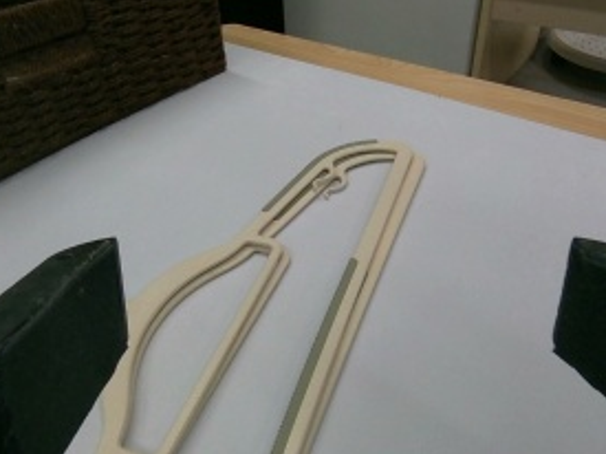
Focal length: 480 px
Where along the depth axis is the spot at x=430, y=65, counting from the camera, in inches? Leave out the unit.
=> 61.0
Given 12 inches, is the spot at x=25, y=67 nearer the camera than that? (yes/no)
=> No
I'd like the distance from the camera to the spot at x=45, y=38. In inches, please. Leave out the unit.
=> 15.1
